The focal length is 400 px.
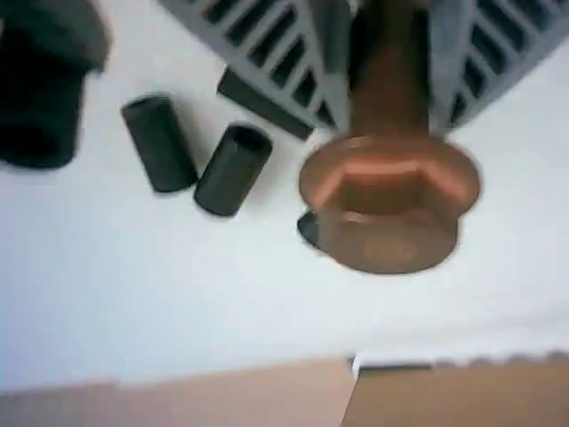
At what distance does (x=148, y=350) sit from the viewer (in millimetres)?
241

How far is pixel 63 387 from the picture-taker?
0.717 feet

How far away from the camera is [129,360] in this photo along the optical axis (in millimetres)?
236

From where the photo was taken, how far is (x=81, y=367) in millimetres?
226

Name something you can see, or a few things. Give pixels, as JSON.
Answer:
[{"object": "bolt", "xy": [388, 190]}]

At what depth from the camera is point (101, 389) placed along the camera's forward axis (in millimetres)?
224

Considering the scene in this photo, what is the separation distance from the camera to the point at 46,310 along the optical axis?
0.24m

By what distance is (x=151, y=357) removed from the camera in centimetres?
24.0
